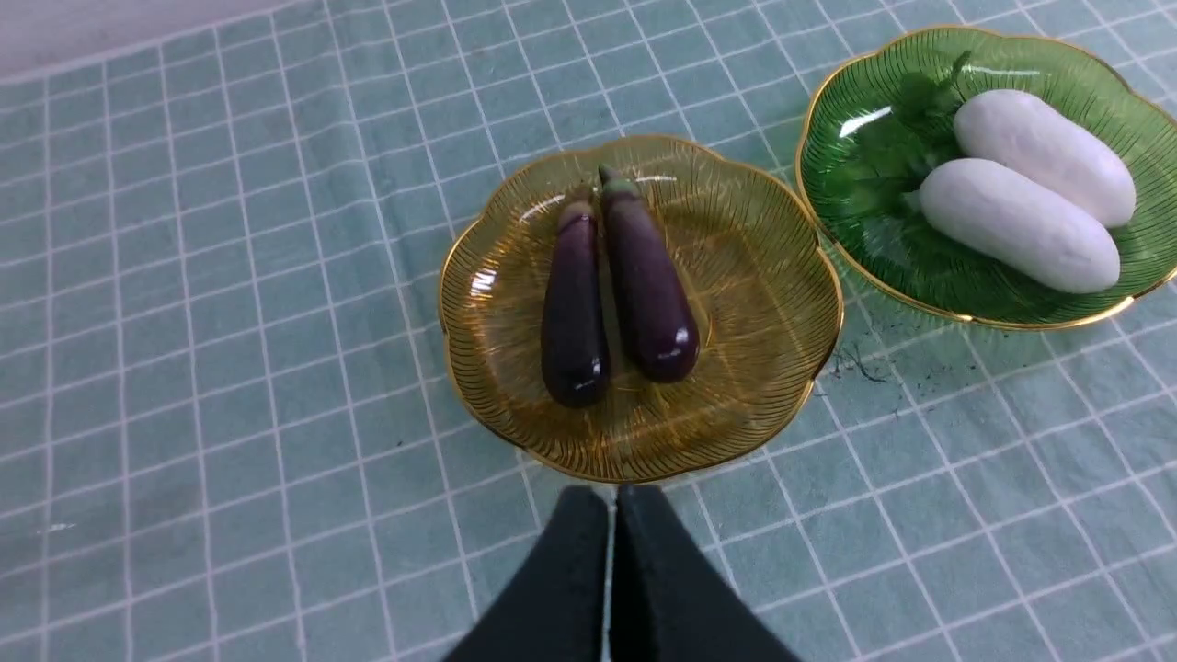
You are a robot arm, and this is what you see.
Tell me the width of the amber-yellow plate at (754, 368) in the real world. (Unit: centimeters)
24.6 centimeters
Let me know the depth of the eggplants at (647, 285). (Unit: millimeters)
504 millimeters
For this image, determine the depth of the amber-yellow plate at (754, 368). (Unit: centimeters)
52.0 centimeters
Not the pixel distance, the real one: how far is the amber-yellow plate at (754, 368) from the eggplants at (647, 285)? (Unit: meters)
0.086 meters
